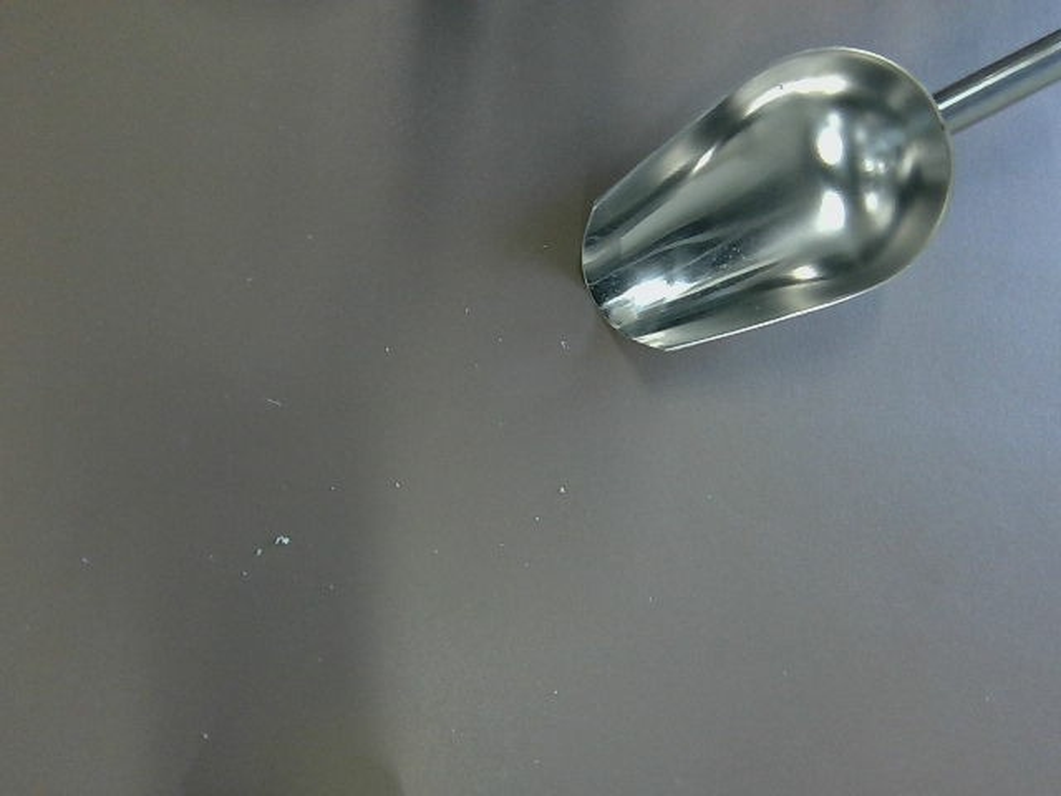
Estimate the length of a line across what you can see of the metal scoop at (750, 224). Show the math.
True span: about 17.9 cm
Edges: (609, 319), (994, 63)
Span in pixels = sqrt((994 - 609)^2 + (319 - 63)^2) = 462 px
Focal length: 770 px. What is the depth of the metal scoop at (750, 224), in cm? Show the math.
Distance = focal length * true span / span in pixels = 770 * 17.9 / 462 = 29.8 cm
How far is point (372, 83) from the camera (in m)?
0.319
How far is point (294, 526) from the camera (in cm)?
31.6
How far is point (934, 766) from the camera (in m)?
0.342
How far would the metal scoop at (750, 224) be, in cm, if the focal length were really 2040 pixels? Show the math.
Distance = focal length * true span / span in pixels = 2040 * 17.9 / 462 = 79.0 cm
